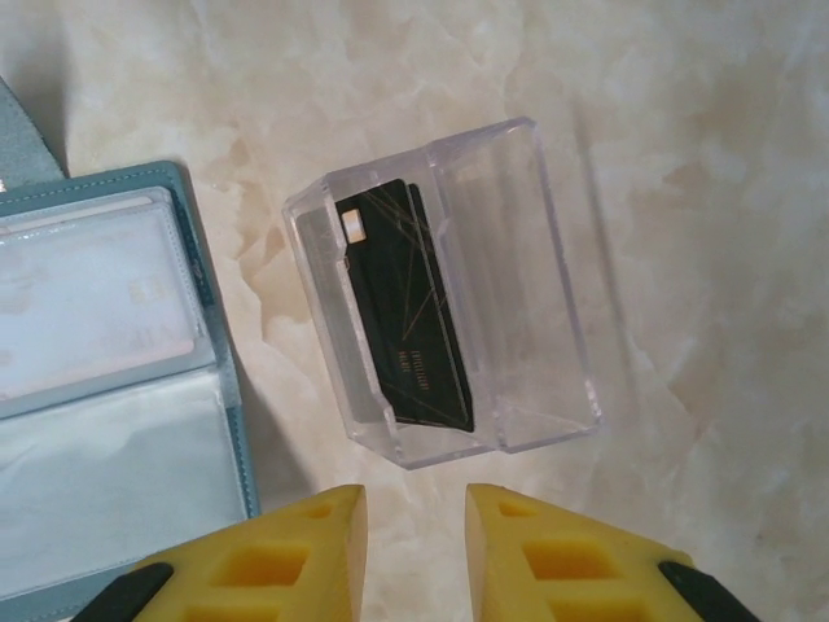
1. Are the fingertips left or right of the card holder at (124, 459) from this viewpoint?
Right
2. In image terms, is the needed movement of the thin credit card at (96, 303) to the left or to the right to align it with the gripper?
Right
3. Taking the card holder at (124, 459) as reference, does the black credit card at (398, 288) lie to the right or left of it in the picture?
Right
